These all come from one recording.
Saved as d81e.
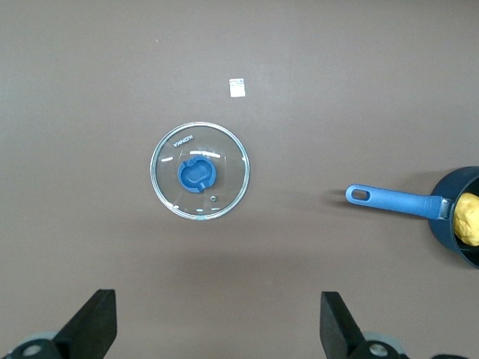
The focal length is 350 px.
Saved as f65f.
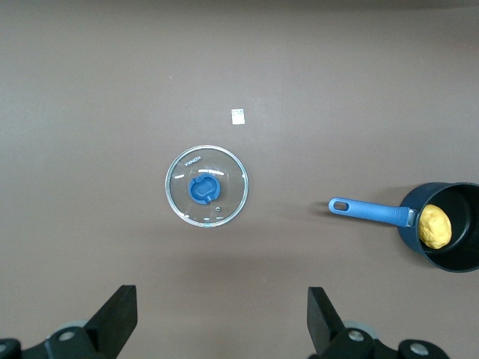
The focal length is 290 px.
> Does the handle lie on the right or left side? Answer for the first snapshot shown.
right
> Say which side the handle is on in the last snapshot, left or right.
right
